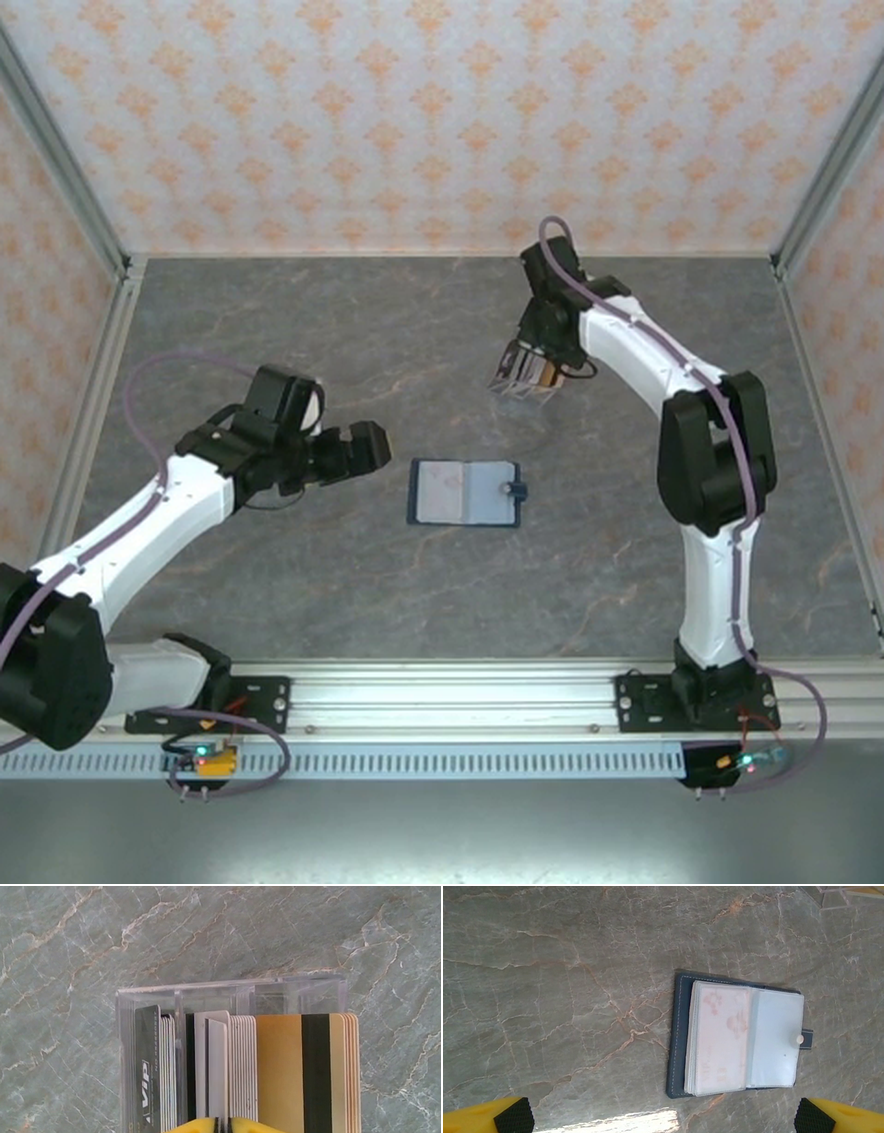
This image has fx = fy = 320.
What is the Euclidean distance from the gripper fingertips to the pale card at pixel column 217, row 1056, in centimetres?

approx. 2.9 cm

